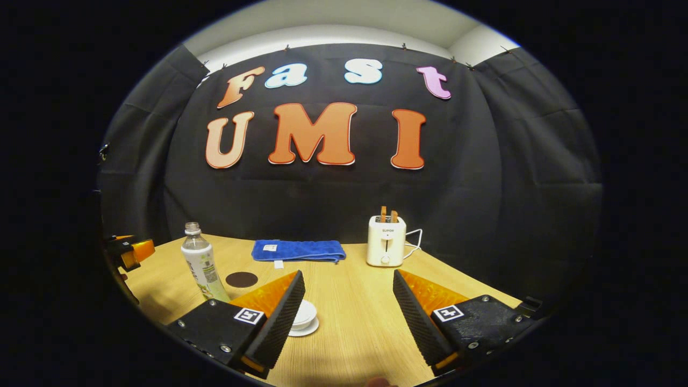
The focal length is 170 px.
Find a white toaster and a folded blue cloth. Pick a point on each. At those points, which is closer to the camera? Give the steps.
White toaster: pixel (386, 242), depth ≈ 51.4 cm
Folded blue cloth: pixel (298, 250), depth ≈ 58.3 cm
Comparison: 51.4 < 58.3
Closer: white toaster
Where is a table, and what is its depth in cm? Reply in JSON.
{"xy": [349, 301], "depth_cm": 31.7}
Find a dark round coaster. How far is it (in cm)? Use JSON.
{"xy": [241, 279], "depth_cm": 35.1}
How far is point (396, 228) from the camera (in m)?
0.507
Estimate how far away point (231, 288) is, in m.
0.296
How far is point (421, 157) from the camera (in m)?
0.749
